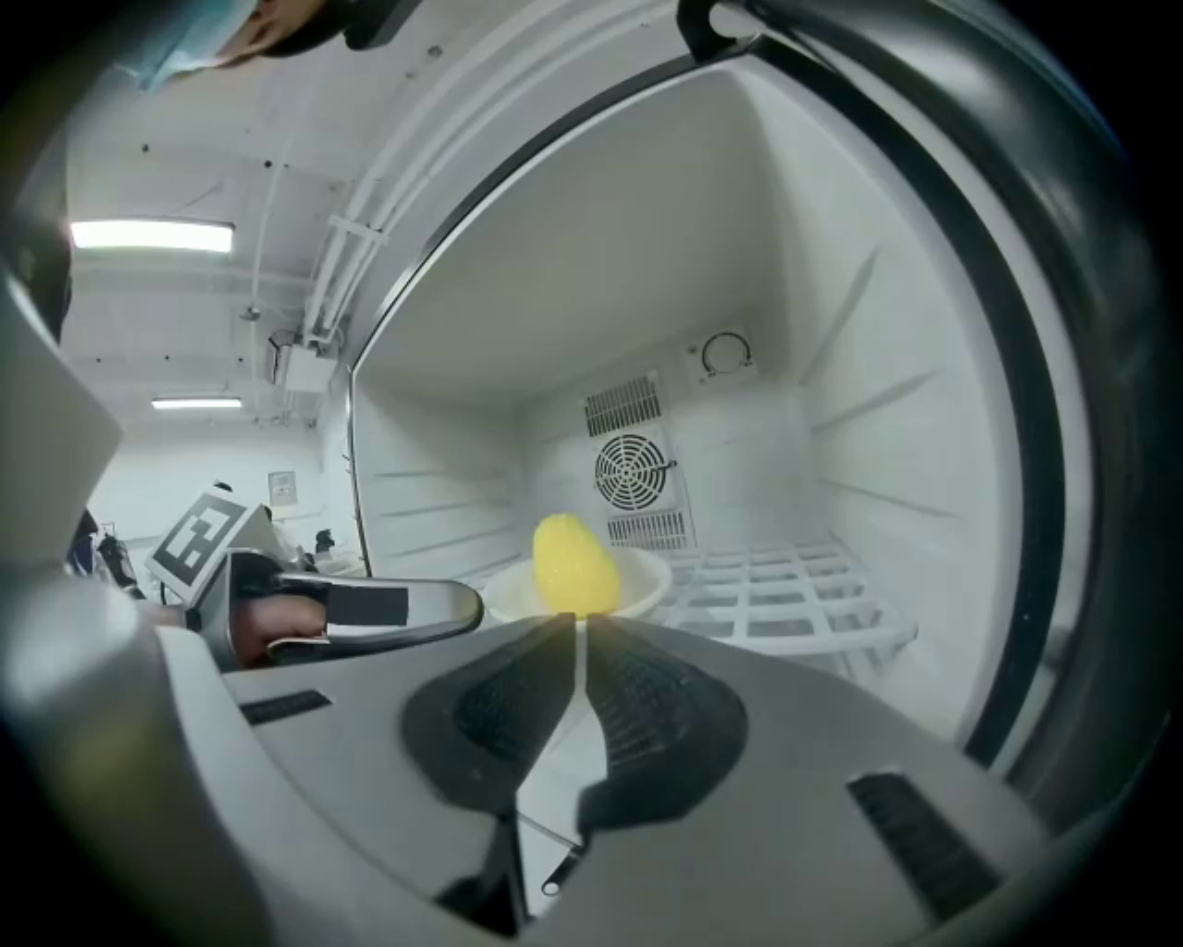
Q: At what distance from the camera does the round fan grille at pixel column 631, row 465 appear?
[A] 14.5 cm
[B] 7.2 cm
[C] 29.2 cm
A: [C] 29.2 cm
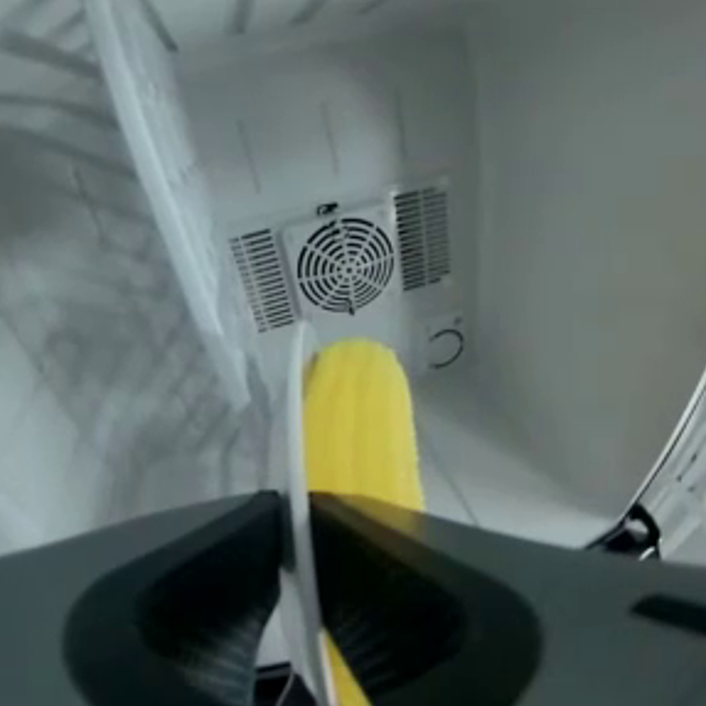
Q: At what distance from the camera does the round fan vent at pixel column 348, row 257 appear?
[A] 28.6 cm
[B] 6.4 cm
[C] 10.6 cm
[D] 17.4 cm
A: [A] 28.6 cm
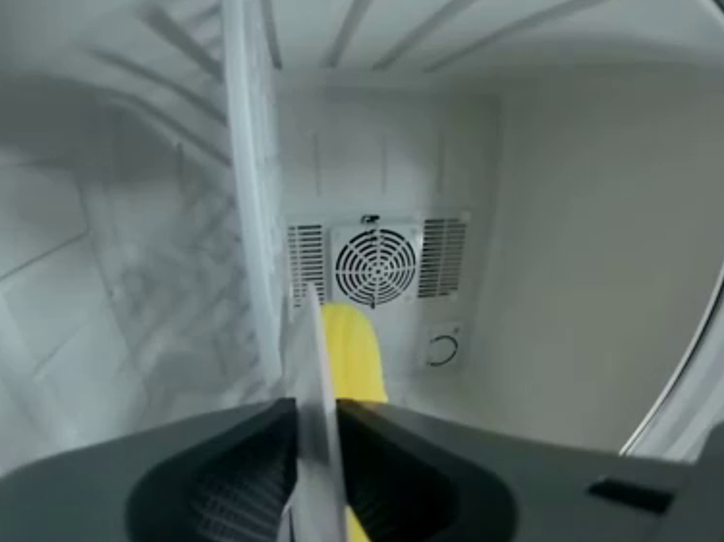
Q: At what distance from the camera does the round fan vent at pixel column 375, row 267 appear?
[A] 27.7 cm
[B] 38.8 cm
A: [A] 27.7 cm
